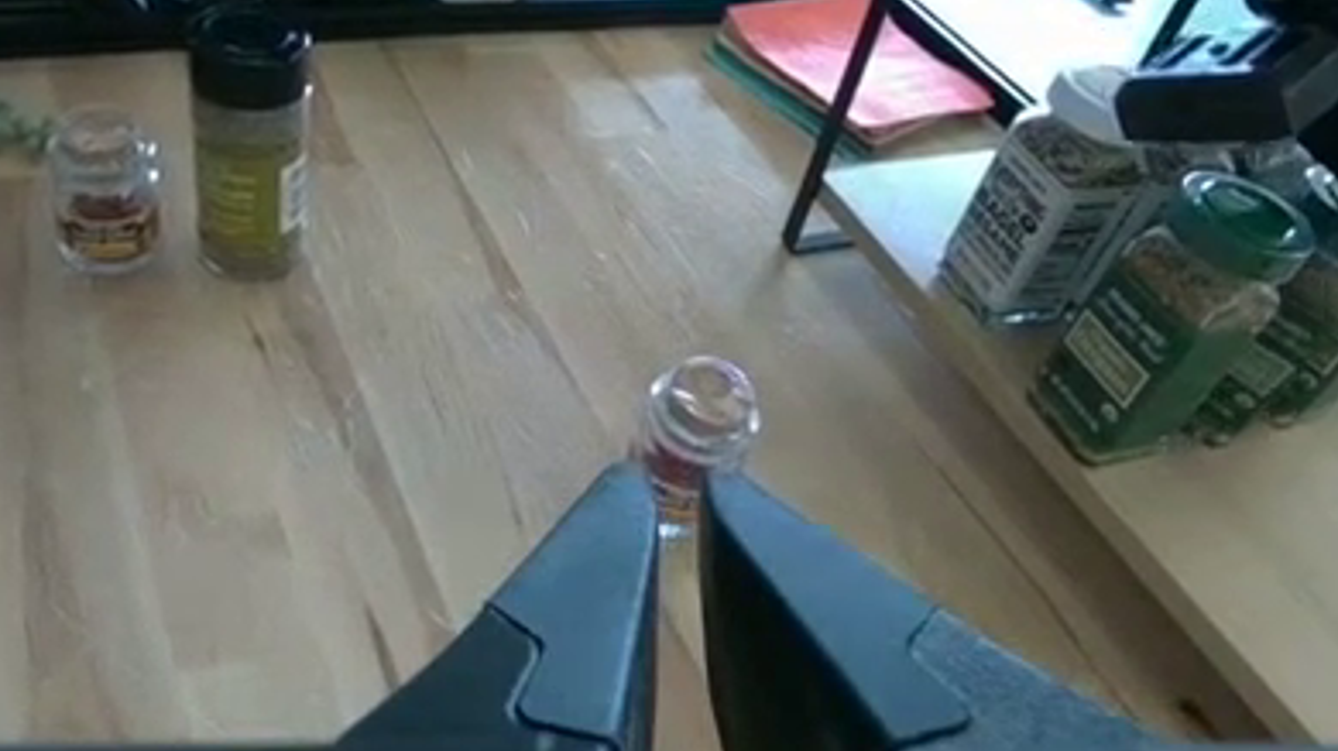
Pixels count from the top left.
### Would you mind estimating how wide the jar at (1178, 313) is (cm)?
I'd estimate 5.0 centimetres.

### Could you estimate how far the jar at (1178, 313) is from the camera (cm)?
It's roughly 37.7 centimetres from the lens.

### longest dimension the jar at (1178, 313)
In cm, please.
11.3 centimetres or so.

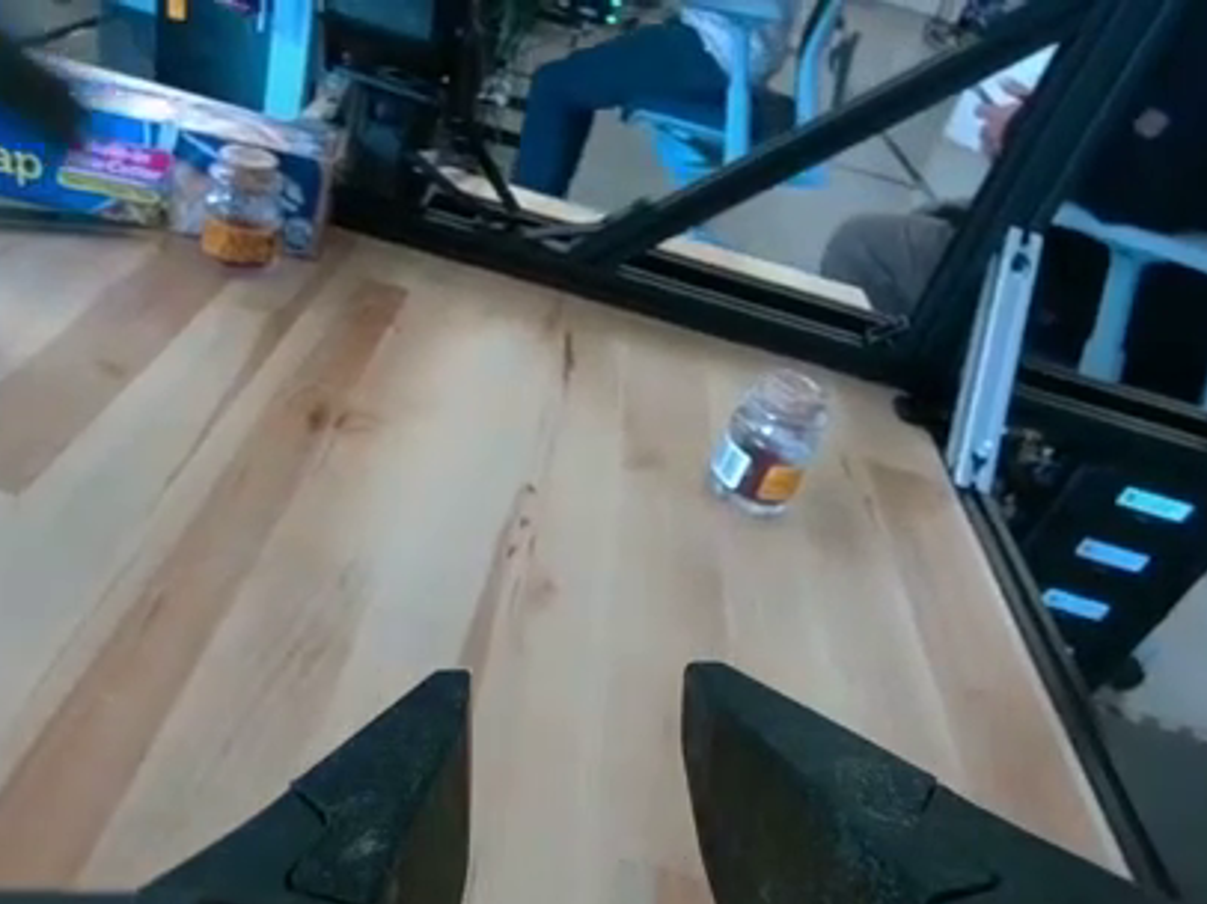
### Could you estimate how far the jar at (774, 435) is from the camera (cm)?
It's roughly 43.3 centimetres from the lens.

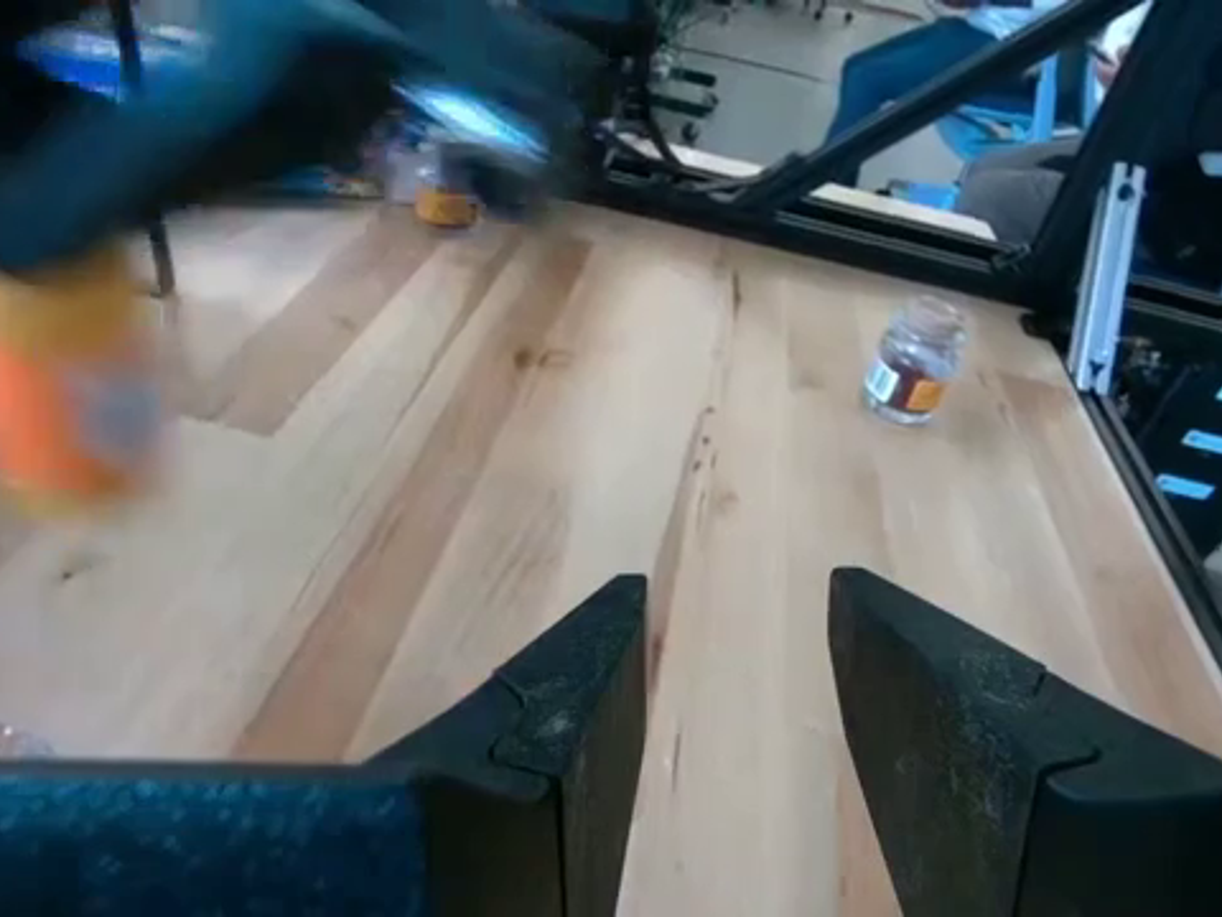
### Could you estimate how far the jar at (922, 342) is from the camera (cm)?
It's roughly 42.5 centimetres from the lens.

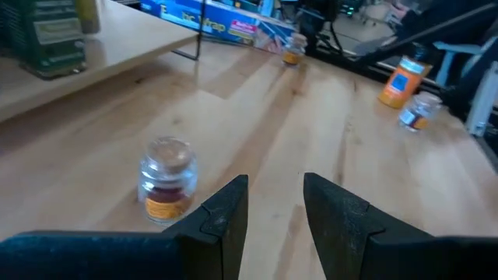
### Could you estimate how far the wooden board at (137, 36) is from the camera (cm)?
It's roughly 34.3 centimetres from the lens.

